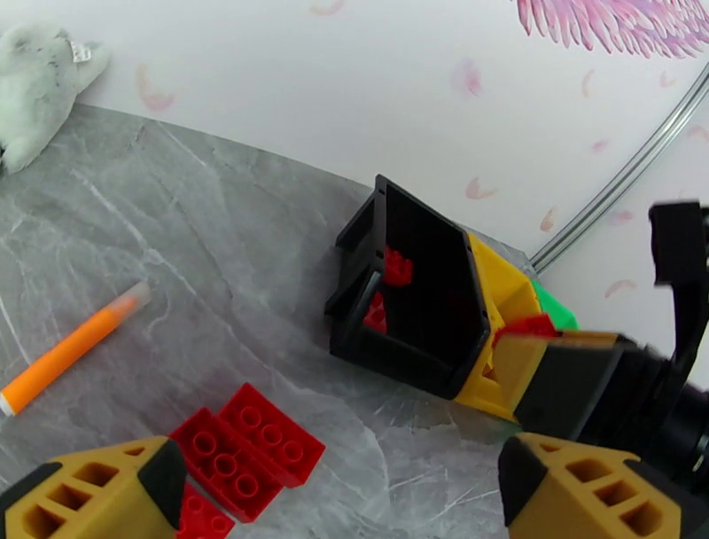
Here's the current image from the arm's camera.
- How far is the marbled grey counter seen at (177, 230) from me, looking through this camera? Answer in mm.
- 280 mm
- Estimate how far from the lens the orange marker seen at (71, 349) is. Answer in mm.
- 167 mm
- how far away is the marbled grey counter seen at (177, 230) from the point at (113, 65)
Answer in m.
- 0.211 m
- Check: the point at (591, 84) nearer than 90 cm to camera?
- yes
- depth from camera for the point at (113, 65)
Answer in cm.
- 27.9 cm
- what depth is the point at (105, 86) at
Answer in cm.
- 29.3 cm
